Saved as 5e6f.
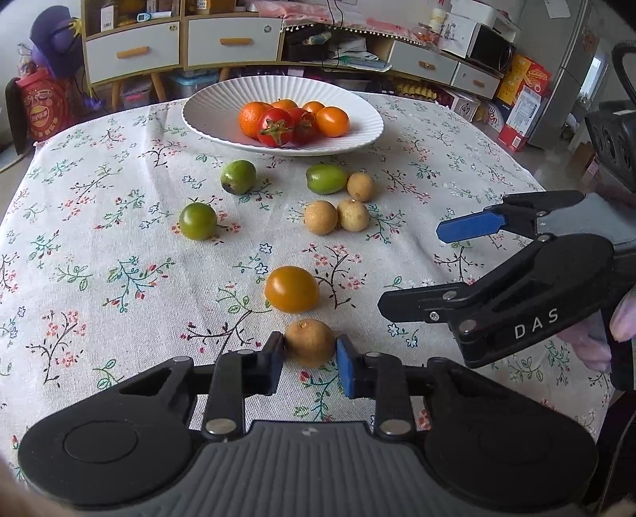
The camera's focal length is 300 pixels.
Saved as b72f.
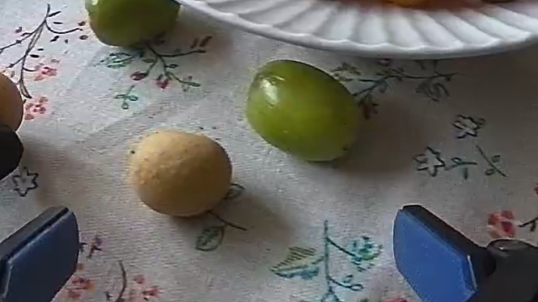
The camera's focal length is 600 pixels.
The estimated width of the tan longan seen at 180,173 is 0.028m.
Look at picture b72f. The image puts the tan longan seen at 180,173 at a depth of 0.157m.
